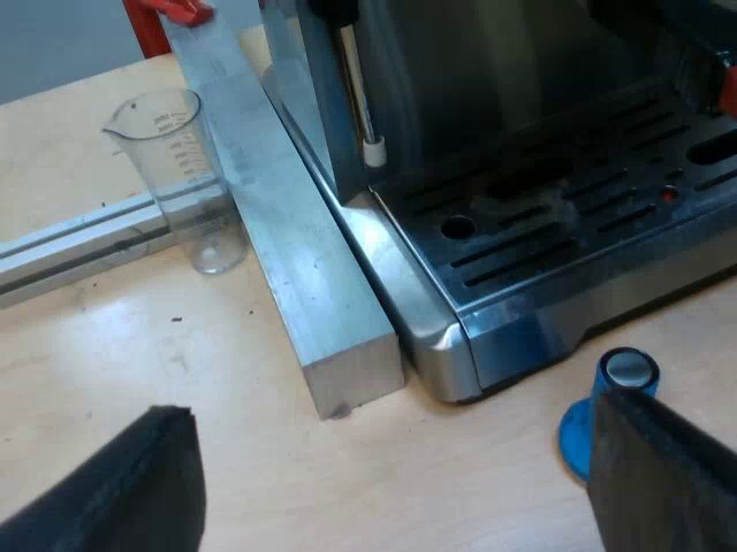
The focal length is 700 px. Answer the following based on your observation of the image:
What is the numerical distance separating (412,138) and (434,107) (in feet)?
0.070

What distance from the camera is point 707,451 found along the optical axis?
93 millimetres

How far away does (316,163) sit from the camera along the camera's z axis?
1.462 feet

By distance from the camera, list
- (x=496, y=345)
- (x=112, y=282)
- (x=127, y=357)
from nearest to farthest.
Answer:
1. (x=496, y=345)
2. (x=127, y=357)
3. (x=112, y=282)

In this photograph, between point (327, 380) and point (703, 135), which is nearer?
point (327, 380)

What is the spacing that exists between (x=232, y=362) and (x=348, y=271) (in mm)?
94

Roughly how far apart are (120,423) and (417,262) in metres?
0.191

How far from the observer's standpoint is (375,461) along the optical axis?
14.18 inches

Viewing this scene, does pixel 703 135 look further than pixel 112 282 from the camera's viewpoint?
No

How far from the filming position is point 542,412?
367 millimetres

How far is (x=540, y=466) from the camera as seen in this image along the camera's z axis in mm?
347

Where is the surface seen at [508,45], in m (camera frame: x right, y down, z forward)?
(0.073, -0.139, 0.392)

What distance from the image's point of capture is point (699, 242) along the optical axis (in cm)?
36.5

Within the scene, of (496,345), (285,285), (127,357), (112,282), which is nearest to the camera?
(496,345)

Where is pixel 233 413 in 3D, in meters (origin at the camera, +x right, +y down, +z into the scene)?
(-0.081, 0.067, 0.392)

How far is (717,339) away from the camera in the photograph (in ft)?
1.254

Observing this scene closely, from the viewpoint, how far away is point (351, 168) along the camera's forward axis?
16.02 inches

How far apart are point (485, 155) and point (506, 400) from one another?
15.0cm

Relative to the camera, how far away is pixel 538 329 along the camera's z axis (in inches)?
13.95

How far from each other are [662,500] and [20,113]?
26.72 inches

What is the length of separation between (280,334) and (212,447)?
8.1 centimetres

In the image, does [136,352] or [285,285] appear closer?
[285,285]

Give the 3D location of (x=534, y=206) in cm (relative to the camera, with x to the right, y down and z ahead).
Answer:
(8.8, -4.9, 39.0)
